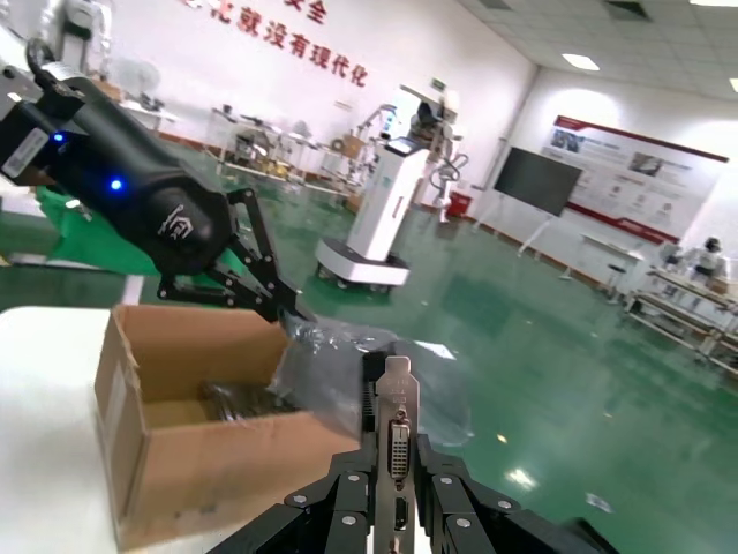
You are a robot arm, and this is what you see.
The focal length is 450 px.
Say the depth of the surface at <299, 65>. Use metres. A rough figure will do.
5.7 metres

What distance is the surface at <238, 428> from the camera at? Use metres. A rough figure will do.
0.5 metres

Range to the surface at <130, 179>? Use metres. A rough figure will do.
0.3 metres

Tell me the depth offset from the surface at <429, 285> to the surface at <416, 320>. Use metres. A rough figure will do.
-0.8 metres

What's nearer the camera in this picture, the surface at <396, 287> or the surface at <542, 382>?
The surface at <542, 382>

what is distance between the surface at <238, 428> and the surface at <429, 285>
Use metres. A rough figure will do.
3.8 metres

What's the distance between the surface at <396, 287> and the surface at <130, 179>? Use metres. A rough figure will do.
3.6 metres

